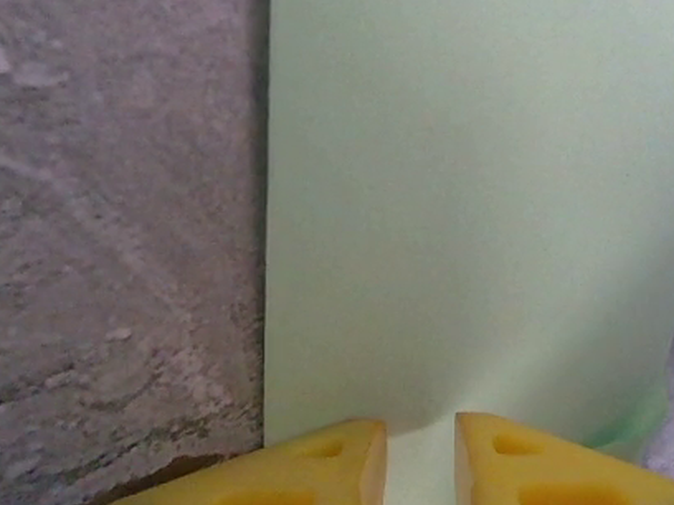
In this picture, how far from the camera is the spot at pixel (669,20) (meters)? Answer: 0.089 meters
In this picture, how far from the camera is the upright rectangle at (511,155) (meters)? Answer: 0.083 meters
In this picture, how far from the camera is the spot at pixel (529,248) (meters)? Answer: 0.094 meters
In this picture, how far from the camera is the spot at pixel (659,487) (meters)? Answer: 0.066 meters
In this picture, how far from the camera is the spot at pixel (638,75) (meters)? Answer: 0.090 meters
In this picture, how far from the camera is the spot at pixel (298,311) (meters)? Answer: 0.075 meters
